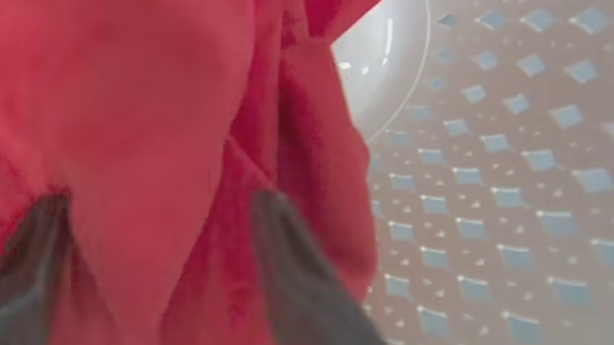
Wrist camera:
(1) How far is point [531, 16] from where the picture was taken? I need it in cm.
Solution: It's 18.0 cm away.
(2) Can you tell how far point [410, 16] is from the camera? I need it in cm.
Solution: It's about 21.1 cm away.
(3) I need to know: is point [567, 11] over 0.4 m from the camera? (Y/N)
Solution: N
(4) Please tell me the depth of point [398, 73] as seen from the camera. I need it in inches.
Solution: I'd estimate 8.4 in.
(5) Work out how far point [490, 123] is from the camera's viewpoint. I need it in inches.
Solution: Estimated at 7.2 in.
